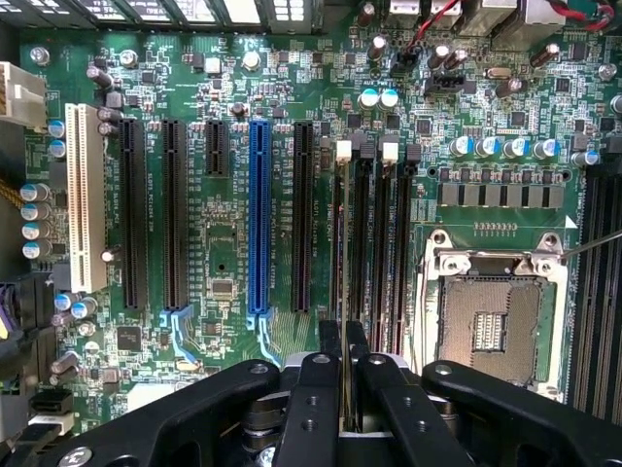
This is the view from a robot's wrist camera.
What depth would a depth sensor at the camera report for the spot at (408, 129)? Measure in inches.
Around 7.3 inches.
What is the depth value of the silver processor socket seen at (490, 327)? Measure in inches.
Depth: 7.6 inches.
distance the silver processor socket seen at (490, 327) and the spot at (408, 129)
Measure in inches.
My estimate is 4.2 inches.
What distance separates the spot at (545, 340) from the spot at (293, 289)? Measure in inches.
5.2 inches or so.
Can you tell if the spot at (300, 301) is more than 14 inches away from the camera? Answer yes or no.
no
